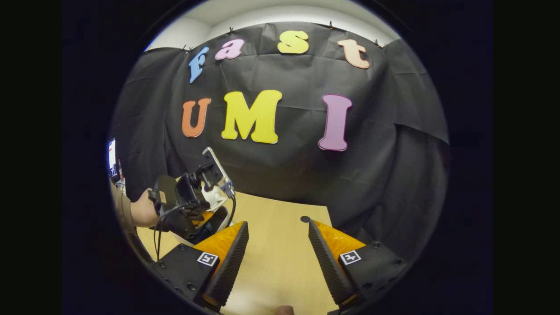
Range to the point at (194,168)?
92.5 cm
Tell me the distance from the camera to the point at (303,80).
67.5 cm
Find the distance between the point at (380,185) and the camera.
74.7 cm
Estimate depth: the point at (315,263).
40.0 cm
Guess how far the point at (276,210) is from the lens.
74.8 cm
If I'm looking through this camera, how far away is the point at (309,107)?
69.4 cm
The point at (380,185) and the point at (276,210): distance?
66.3 cm
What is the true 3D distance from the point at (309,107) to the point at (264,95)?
25.2 cm
